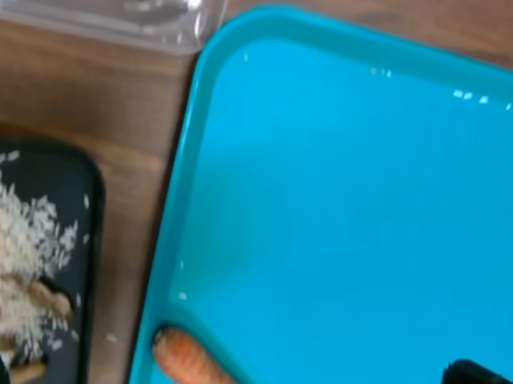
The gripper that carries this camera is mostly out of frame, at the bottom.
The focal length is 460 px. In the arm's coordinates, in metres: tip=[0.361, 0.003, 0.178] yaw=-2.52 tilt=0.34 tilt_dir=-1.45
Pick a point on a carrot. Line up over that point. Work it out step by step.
Carrot: at (186, 362)
Spot straight below the gripper: (174, 227)
Gap right in the picture ≈ 0.005 m
Gap up in the picture ≈ -0.076 m
Picture right, in the arm's axes = (cos(yaw), sin(yaw)) = (cos(-2.52), sin(-2.52)) = (-0.813, -0.582)
Picture up, in the arm's axes = (-sin(yaw), cos(yaw)) = (0.582, -0.813)
Move = gap right × picture right + gap up × picture up = 0.005 × (-0.813, -0.582) + (-0.076) × (0.582, -0.813) = (-0.048, 0.059) m
Goal = tip + move = (0.361, 0.003) + (-0.048, 0.059) = (0.313, 0.062) m
Distance to move = √((-0.048)² + 0.059²) = 0.076 m
Lined up before the move (within 0.02 m)? 0.076 ≥ 0.02, so no
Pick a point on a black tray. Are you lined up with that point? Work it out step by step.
Black tray: at (52, 172)
Spot straight below the gripper: (174, 227)
Gap right in the picture ≈ -0.068 m
Gap up in the picture ≈ 0.032 m
Picture right, in the arm's axes = (cos(yaw), sin(yaw)) = (cos(-2.52), sin(-2.52)) = (-0.813, -0.582)
Picture up, in the arm's axes = (-sin(yaw), cos(yaw)) = (0.582, -0.813)
Move = gap right × picture right + gap up × picture up = -0.068 × (-0.813, -0.582) + 0.032 × (0.582, -0.813) = (0.074, 0.014) m
Goal = tip + move = (0.361, 0.003) + (0.074, 0.014) = (0.435, 0.017) m
Distance to move = √(0.074² + 0.014²) = 0.075 m
Lined up (within 0.02 m)? 0.075 ≥ 0.02, so no
